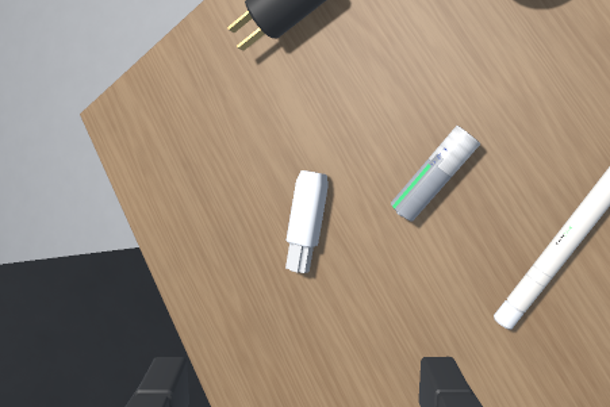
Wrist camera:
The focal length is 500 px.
Q1. How do I reposition the tool tip sideways and up or down so it's aimed at the pen at (576, 227)?
A1. Right: 11.9 cm / up: 2.2 cm.

Q2. In the wrist image, what vertical offset does the battery have from the end effector's pointing axis?
A2. Up: 4.1 cm.

Q3. What 3D move, in the hand's own frame, puts the fingertips on the plug at (306, 219)?
A3. Right: 0.1 cm / up: 1.2 cm / forward: 12.9 cm.

Q4. left or right to line up w/ the battery?
A4. Right.

Q5. aim check on the spot at pixel (349, 371), tolerance 4.1 cm
(Y/N)
A5. N.

Q6. How much should the claw move across and up or down to aim at the spot at pixel (180, 149)?
A6. Left: 7.8 cm / up: 4.2 cm.

Q7. Quick one: lateral offset from the jaws to the spot at pixel (171, 294)?
A7. Left: 8.5 cm.

